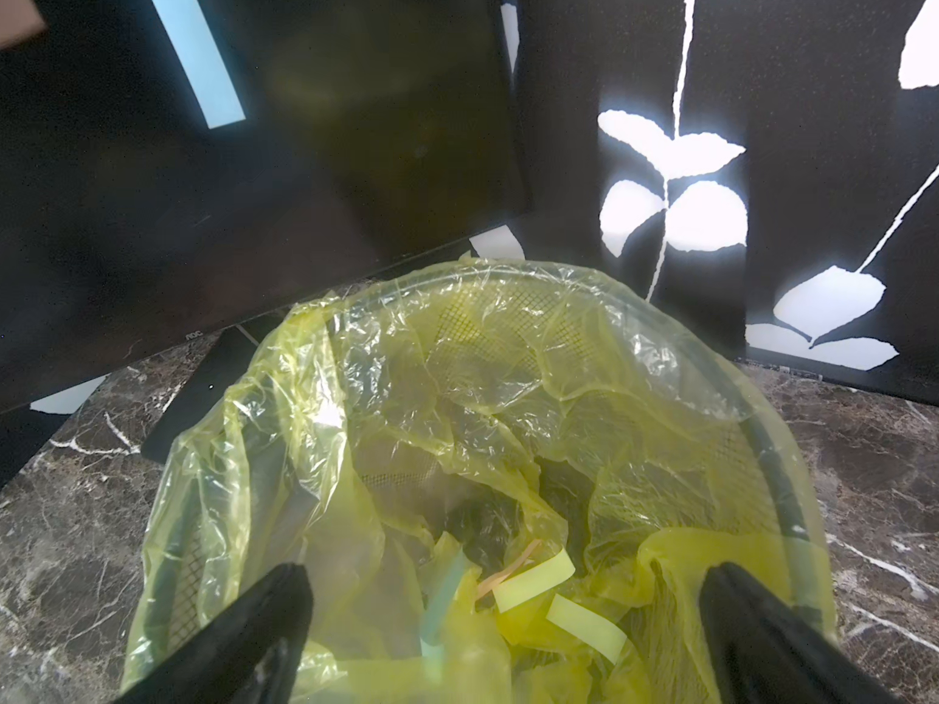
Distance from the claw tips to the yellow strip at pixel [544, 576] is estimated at 10.5 inches.
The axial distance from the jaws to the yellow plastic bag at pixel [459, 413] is 6.9 inches.
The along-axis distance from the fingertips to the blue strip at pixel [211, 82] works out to 7.6 inches.
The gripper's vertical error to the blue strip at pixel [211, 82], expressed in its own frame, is 4.3 inches up.
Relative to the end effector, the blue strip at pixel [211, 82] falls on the left.
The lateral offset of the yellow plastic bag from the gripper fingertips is 1.2 inches to the left.
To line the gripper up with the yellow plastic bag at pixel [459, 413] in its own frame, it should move 1.2 inches to the left and 3.1 inches down.
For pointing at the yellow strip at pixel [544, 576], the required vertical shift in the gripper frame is down.
